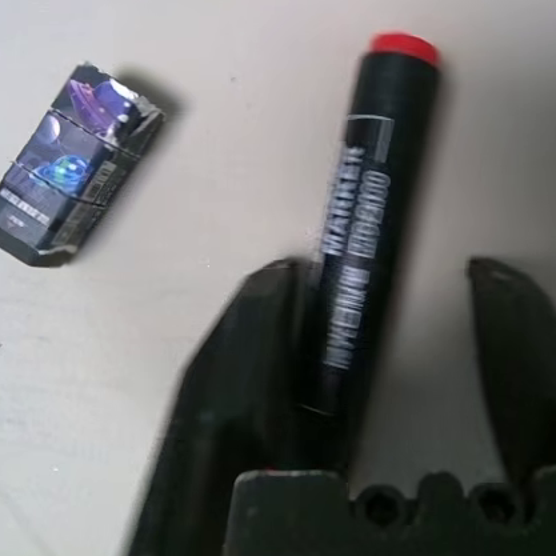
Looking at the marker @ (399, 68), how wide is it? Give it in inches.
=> 0.7
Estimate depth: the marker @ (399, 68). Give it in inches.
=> 4.5
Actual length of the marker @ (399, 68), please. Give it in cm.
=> 8.4
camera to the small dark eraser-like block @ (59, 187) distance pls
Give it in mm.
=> 109
